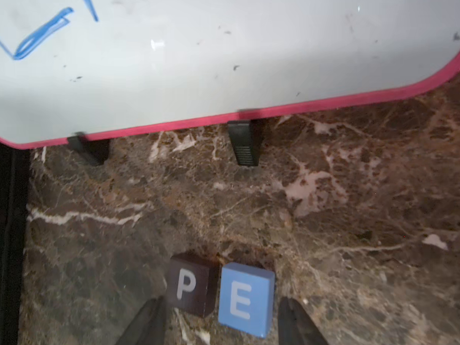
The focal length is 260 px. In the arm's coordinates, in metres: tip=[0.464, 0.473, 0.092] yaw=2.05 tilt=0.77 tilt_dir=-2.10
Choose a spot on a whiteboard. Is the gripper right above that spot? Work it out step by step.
Whiteboard: at (214, 48)
Where the gripper would land: (267, 276)
Error right in the image ≈ -0.009 m
Error up in the image ≈ 0.106 m
Image right, in the arm's axes = (cos(yaw), sin(yaw)) = (cos(2.05), sin(2.05)) = (-0.461, 0.887)
Image up, in the arm's axes = (-sin(yaw), cos(yaw)) = (-0.887, -0.461)
Move = error right × image right + error up × image up = -0.009 × (-0.461, 0.887) + 0.106 × (-0.887, -0.461) = (-0.090, -0.057) m
Goal = tip + move = (0.464, 0.473) + (-0.090, -0.057) = (0.374, 0.416) m
Length of the move = √((-0.090)² + (-0.057)²) = 0.107 m
Lined up (within 0.02 m)? 0.107 ≥ 0.02, so no
